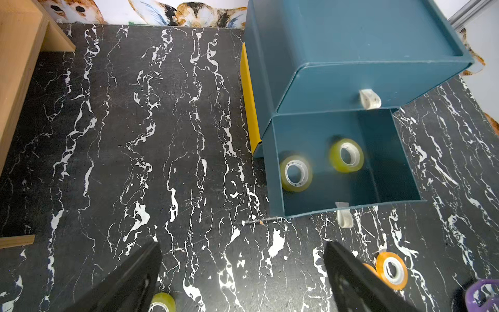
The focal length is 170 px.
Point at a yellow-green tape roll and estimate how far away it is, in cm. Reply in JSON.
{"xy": [345, 144], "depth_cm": 28.1}
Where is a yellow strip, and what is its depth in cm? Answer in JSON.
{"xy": [255, 140], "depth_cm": 30.6}
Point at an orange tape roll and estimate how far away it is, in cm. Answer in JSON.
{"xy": [395, 281], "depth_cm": 30.6}
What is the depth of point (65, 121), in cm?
32.4
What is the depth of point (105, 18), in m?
0.423
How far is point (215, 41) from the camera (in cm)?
43.2
